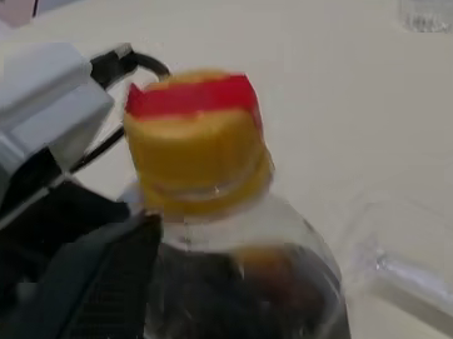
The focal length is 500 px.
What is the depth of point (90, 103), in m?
0.16
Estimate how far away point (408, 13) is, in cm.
58.5
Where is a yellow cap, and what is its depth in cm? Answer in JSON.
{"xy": [197, 141], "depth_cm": 10.0}
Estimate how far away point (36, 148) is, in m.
0.14
